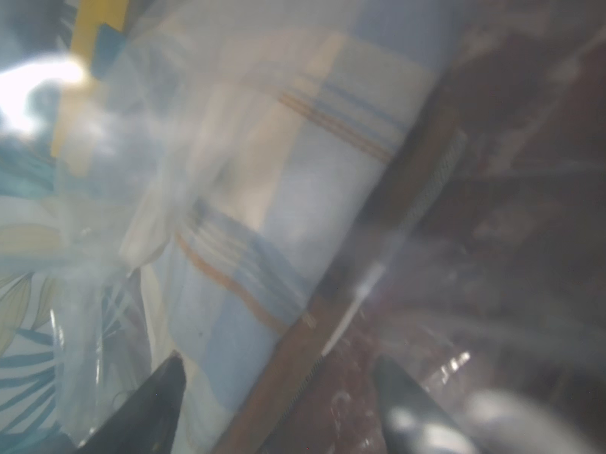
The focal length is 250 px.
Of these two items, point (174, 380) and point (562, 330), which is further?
point (562, 330)

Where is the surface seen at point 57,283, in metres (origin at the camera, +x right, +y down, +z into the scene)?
(-0.529, 0.114, 0.496)

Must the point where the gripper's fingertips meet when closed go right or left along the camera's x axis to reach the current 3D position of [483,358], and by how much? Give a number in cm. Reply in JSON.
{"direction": "right", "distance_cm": 9.6}

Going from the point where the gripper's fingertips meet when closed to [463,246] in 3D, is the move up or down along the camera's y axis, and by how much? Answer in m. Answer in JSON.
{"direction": "up", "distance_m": 0.040}

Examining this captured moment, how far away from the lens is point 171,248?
0.166 metres

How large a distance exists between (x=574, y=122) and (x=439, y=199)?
5.9cm

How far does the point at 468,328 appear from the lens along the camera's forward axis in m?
0.141

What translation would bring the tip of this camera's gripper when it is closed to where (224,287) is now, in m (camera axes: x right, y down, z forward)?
(-0.037, -0.016, 0.051)

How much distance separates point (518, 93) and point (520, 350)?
0.381ft

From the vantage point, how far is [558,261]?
124mm

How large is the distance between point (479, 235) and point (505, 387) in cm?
6.6

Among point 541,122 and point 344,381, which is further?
point 344,381

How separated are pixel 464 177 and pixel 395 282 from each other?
6.8cm

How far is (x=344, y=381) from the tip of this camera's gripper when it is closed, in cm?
10.6

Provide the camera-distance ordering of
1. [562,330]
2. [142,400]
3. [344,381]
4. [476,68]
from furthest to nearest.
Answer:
[344,381], [476,68], [562,330], [142,400]

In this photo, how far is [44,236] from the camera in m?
0.482

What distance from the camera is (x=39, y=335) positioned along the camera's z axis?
1.621 feet

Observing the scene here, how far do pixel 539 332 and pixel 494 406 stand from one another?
38 millimetres

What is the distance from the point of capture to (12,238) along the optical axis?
449 millimetres

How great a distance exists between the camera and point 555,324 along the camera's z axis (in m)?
0.122

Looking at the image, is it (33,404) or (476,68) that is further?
(33,404)

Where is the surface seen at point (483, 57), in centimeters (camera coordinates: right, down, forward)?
(9.9, -8.8, 15.2)

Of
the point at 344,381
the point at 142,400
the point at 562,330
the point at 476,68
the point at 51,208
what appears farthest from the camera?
the point at 51,208

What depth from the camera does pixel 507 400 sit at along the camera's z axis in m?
0.128

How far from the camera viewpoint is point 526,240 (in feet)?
0.430

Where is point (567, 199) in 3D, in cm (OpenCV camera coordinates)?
(11.5, -1.1, 12.4)

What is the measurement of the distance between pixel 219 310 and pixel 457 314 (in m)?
0.132
